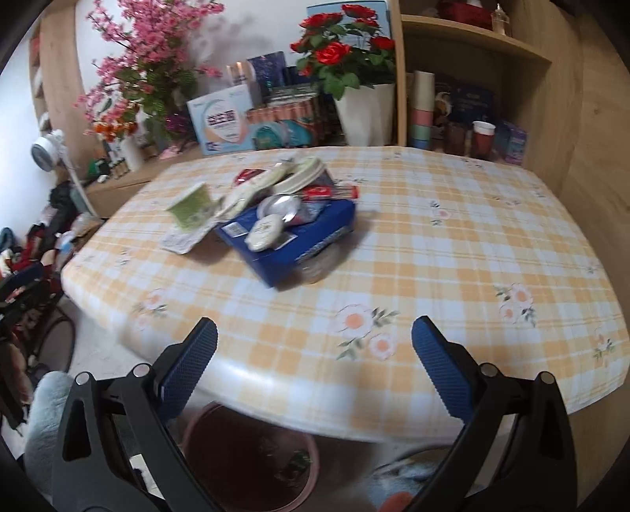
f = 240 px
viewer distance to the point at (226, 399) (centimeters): 19.8
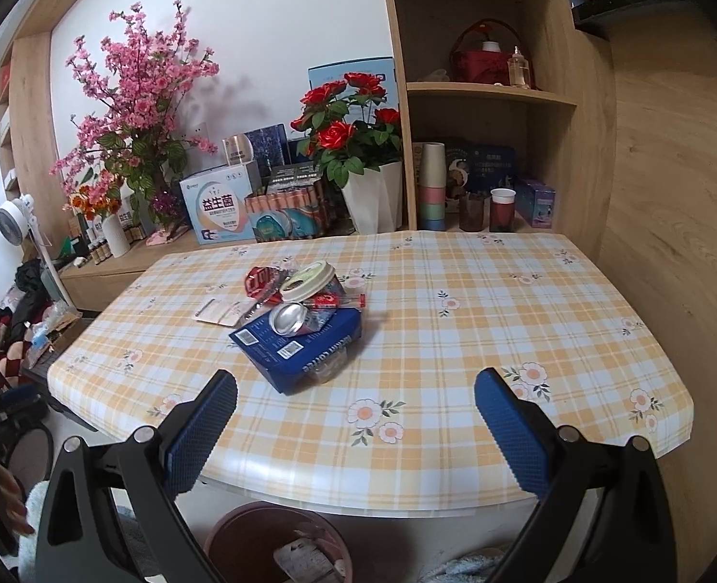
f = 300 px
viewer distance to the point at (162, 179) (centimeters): 100.0
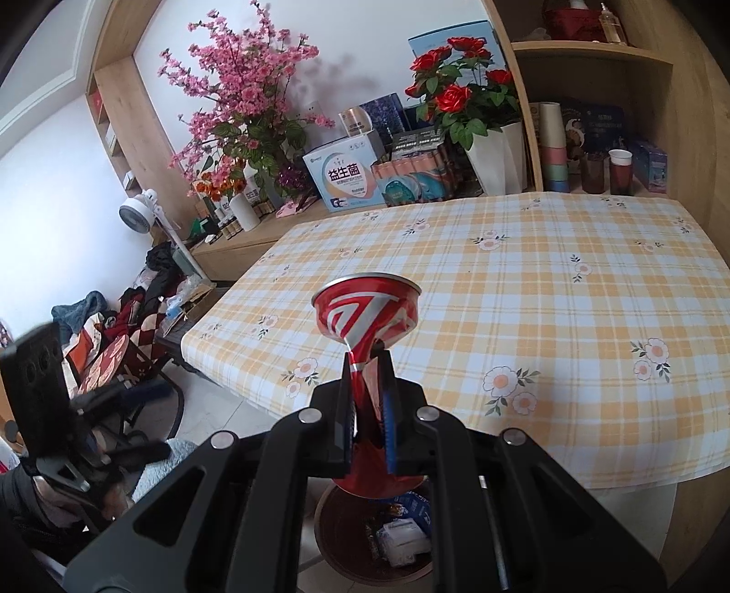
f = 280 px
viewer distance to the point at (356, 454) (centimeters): 9.3
